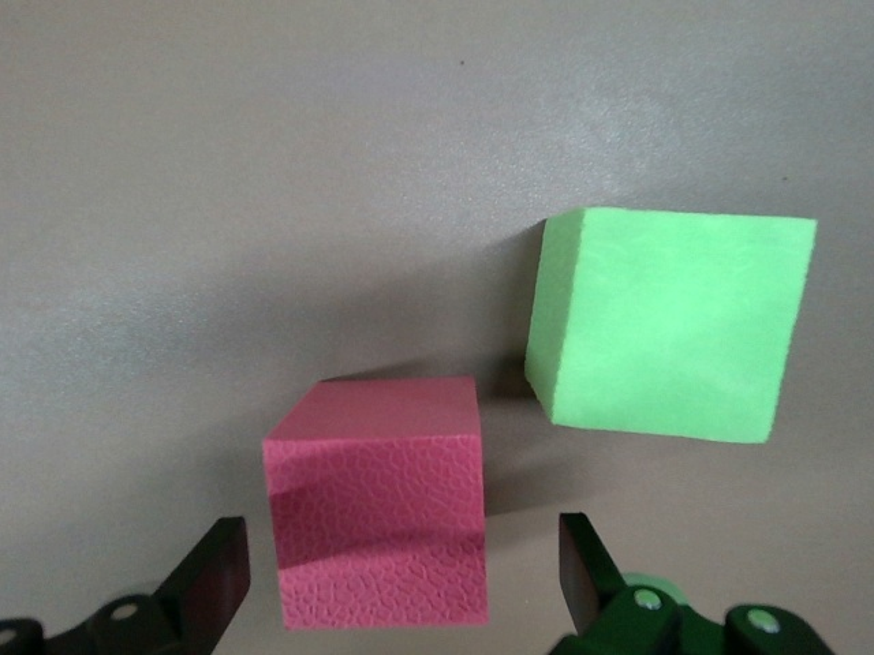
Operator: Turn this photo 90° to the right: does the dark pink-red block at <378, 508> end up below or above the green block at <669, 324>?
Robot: Above.
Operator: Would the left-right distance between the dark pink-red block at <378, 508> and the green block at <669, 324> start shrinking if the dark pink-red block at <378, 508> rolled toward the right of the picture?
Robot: Yes.
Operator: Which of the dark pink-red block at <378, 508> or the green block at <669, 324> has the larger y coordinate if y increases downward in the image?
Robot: The dark pink-red block.
